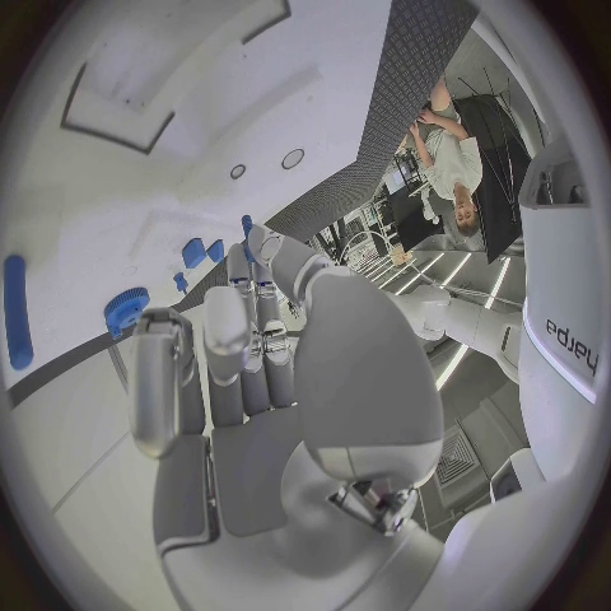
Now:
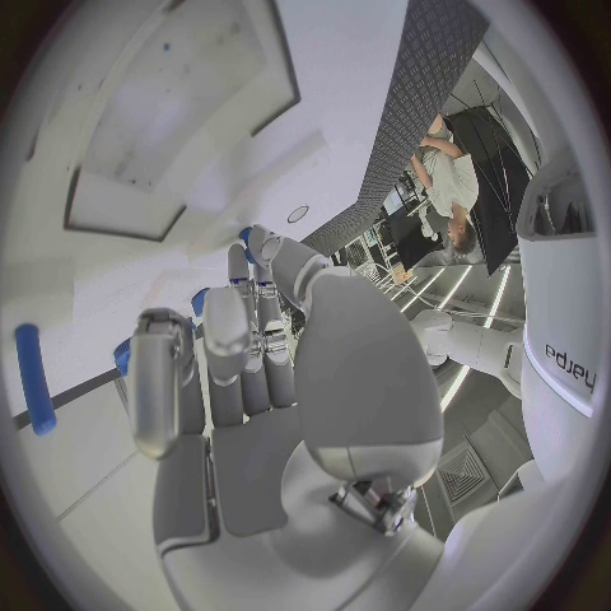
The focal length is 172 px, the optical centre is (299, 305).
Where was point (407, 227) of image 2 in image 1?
[409, 208]
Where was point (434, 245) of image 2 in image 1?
[435, 228]
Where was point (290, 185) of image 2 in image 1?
[285, 122]
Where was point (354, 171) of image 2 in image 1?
[352, 122]
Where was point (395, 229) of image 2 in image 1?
[396, 210]
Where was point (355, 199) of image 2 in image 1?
[354, 157]
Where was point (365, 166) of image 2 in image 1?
[364, 119]
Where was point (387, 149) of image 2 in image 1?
[387, 104]
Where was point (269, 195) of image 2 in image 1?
[262, 130]
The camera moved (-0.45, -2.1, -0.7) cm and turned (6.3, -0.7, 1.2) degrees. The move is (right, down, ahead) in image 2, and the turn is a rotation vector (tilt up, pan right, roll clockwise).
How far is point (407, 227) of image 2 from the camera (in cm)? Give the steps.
Match in image 1: (409, 208)
Lens distortion: too large to triangulate
Estimated depth ~ 240.8 cm
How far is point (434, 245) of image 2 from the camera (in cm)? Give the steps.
Match in image 1: (435, 228)
Lens distortion: too large to triangulate
Estimated depth ~ 255.2 cm
